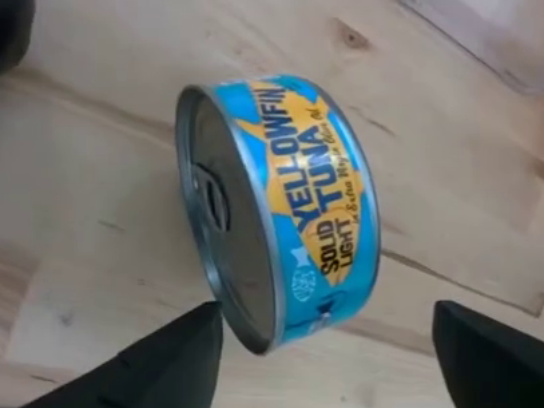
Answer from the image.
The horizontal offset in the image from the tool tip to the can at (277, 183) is 13 mm left.
